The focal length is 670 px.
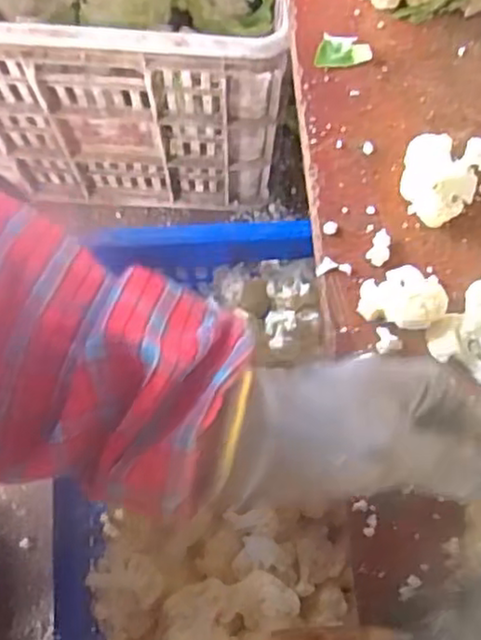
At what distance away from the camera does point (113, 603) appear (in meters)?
0.469

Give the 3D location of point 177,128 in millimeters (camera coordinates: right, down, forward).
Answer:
(-60, -183, 679)

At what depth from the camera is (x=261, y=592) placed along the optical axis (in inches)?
17.58

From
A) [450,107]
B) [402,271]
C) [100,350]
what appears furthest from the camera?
[450,107]

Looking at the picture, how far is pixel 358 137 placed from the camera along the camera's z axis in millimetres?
452

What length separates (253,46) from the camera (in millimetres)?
549

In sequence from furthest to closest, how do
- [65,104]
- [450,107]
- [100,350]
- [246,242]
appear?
[65,104] > [246,242] > [450,107] > [100,350]

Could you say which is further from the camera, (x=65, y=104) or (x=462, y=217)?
(x=65, y=104)

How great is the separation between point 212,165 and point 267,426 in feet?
1.702

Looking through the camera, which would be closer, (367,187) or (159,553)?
(367,187)

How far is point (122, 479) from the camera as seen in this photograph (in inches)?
10.21

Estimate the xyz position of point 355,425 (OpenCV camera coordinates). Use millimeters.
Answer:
(48, 44, 272)

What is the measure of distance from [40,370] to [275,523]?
0.865ft

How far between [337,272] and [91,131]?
1.244 feet

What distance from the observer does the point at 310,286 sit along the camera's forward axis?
0.546 m

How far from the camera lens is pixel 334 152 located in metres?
0.448

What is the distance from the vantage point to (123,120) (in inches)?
26.40

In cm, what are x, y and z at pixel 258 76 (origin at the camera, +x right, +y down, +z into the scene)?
(1.6, -20.1, 58.8)

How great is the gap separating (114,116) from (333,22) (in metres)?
0.256

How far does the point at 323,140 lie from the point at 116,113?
11.06 inches

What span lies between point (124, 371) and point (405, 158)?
260mm

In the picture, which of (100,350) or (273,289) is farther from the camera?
(273,289)

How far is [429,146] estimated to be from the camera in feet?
1.425
